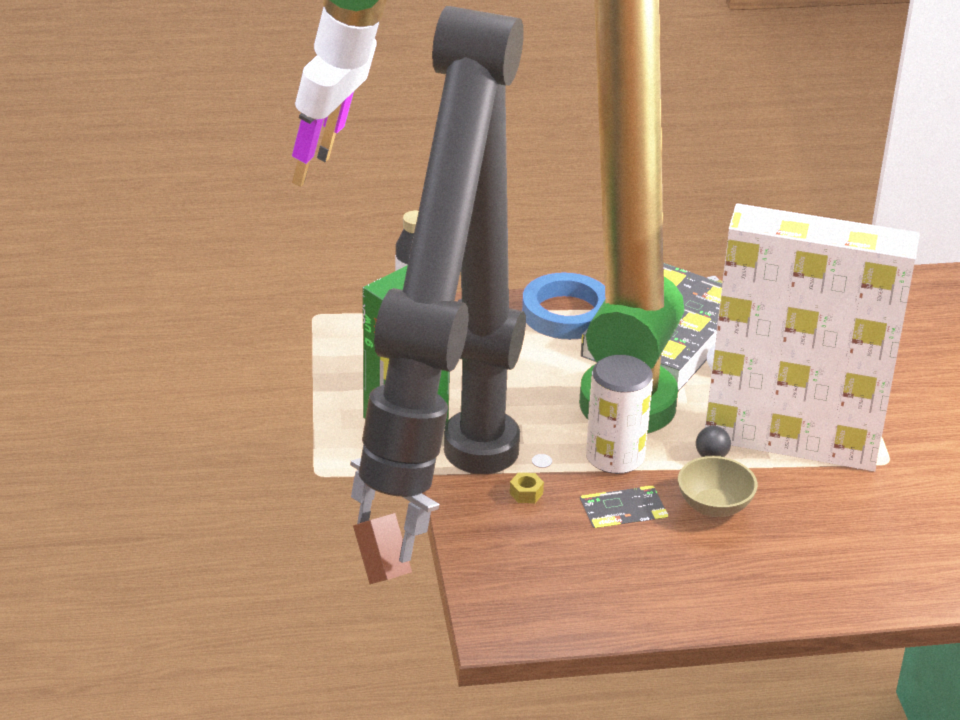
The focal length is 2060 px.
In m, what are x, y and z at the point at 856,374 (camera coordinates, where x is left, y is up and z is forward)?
(-0.410, -0.016, 2.248)

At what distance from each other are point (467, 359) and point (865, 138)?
2.502 m

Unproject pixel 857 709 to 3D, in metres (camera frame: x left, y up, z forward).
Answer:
(-0.572, -0.530, 3.130)

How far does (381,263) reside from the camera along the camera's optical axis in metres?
4.066

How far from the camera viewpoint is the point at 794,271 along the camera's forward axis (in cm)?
219.2

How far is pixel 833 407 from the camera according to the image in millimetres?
2280

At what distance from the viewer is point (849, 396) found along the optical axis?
2.267 meters

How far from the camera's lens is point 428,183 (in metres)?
1.913

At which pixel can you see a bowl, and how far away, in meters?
(717, 485), 2.280 meters

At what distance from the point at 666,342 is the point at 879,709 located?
1.071 meters

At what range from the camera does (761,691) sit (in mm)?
3154

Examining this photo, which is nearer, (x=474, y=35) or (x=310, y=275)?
(x=474, y=35)

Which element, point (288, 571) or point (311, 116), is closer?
point (311, 116)

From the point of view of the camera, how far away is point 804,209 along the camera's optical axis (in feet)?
14.032

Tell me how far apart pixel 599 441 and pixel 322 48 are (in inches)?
20.68

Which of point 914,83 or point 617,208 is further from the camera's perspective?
point 914,83

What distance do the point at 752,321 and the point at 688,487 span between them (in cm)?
19.5

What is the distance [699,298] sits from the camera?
8.279ft

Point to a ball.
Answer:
(713, 442)
